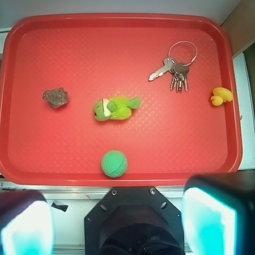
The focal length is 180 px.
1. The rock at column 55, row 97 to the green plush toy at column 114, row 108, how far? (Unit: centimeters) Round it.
About 10 centimeters.
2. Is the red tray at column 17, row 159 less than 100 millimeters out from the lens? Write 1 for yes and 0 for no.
0
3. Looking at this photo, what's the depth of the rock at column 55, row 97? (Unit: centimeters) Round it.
About 27 centimeters.
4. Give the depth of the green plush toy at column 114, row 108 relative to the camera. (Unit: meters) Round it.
About 0.26 meters.
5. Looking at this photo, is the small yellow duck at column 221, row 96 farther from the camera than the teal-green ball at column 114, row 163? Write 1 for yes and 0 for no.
1
